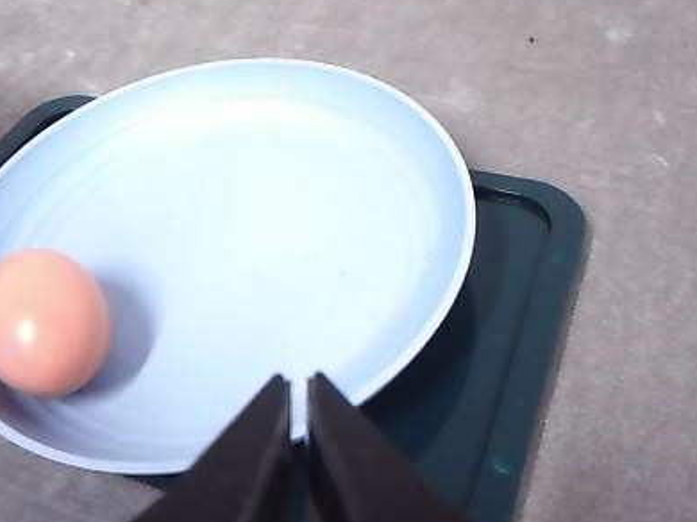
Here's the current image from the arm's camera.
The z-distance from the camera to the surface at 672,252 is 30.7 centimetres.
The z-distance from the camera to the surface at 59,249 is 32.3 centimetres.
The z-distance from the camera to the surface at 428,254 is 29.4 centimetres.
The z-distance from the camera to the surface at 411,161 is 31.9 centimetres.
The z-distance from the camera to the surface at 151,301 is 30.4 centimetres.
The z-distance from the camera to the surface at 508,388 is 26.8 centimetres.
